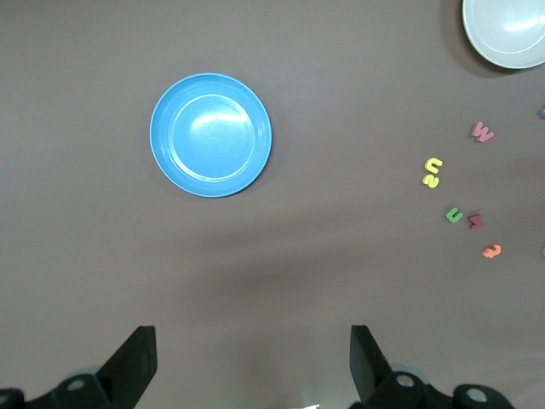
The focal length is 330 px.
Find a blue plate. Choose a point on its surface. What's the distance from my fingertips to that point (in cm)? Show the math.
Where the fingertips would meet: pixel (254, 333), depth ~ 16.4 cm
Blue plate: pixel (210, 135), depth ~ 55.0 cm
Ahead = object depth - fingertip depth = 55.0 - 16.4 = 38.6 cm
Right of the fingertips ~ -9.7 cm
Down from the fingertips ~ -18.3 cm
Distance = sqrt(ahead**2 + right**2 + down**2) = sqrt(38.6**2 + (-9.7)**2 + (-18.3)**2) = 43.8 cm
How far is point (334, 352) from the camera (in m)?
0.636
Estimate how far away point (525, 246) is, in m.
0.608
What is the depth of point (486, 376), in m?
0.656
